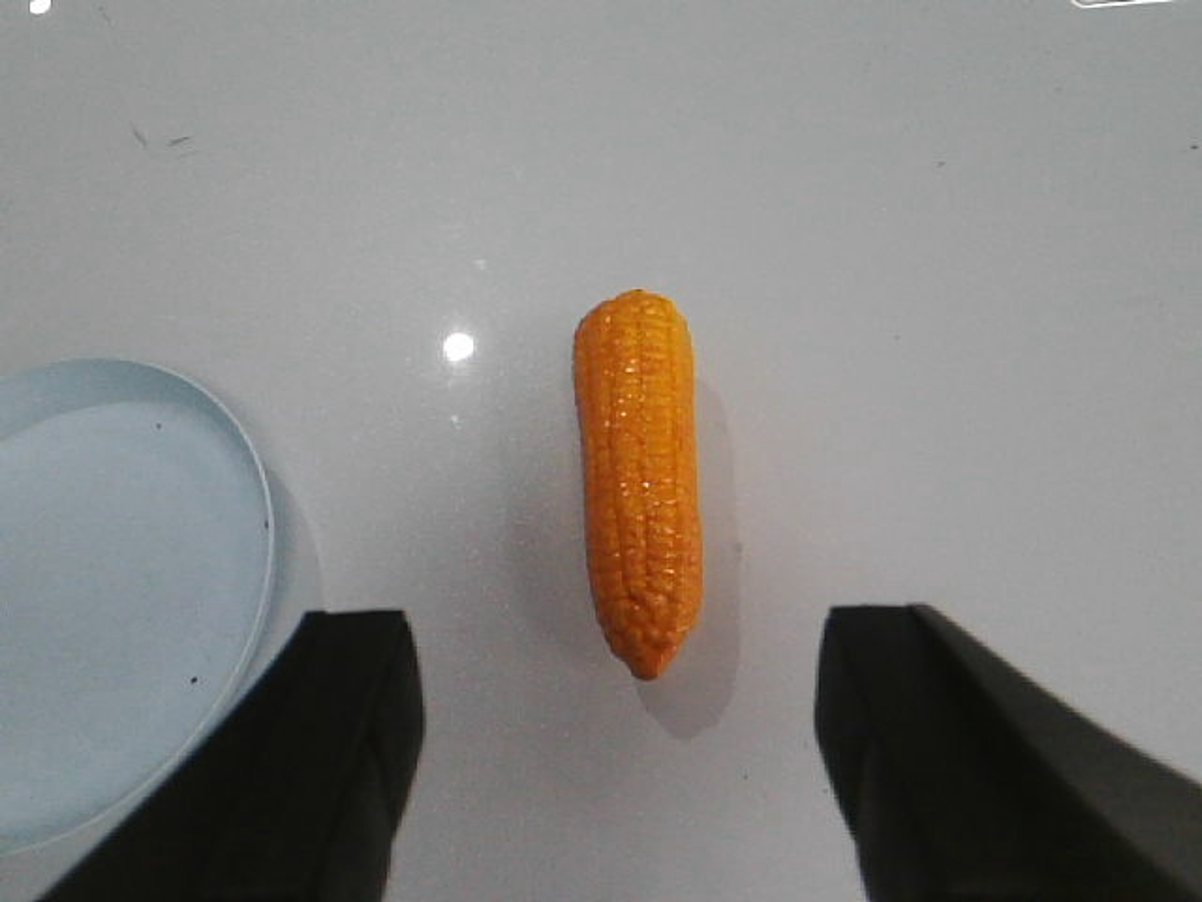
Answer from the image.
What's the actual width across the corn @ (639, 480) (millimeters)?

39 mm

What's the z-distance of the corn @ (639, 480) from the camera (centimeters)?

30.5 cm

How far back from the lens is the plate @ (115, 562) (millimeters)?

360 mm

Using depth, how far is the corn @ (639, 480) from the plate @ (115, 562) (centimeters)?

21.0 cm

